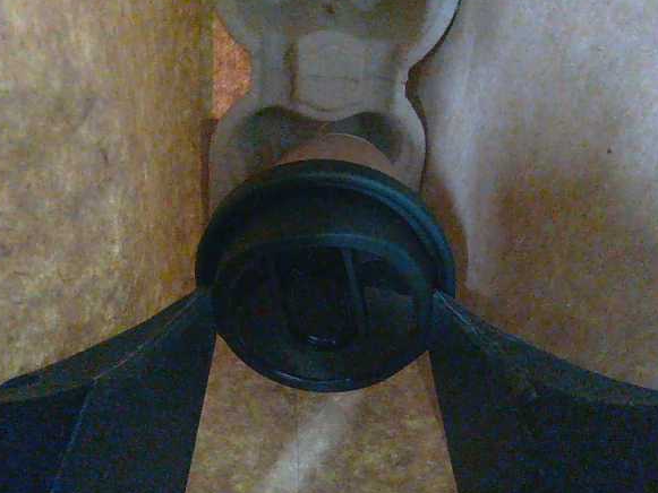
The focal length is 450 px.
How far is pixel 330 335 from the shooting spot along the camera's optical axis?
141mm

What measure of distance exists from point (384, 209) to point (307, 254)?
27mm

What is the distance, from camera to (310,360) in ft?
0.461

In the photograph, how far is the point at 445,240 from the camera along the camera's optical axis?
14.0 centimetres

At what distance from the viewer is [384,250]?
0.123 meters

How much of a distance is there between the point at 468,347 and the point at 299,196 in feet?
0.208

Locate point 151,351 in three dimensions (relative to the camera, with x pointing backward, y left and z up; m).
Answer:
(-0.094, 0.038, -0.022)

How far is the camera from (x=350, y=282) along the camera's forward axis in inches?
5.24

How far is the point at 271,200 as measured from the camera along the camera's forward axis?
0.444 ft

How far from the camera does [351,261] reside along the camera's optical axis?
128 millimetres

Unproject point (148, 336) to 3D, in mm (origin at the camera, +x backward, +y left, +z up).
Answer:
(-100, 41, -20)

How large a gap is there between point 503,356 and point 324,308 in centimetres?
6.2

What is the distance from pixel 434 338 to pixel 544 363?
51 millimetres

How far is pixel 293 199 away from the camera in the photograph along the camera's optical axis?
0.436 ft

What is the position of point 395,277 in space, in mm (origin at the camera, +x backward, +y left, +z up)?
(-133, -20, -9)

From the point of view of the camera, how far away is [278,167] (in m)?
0.138

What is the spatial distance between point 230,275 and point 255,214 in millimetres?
20

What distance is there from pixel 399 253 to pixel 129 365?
7.3 cm
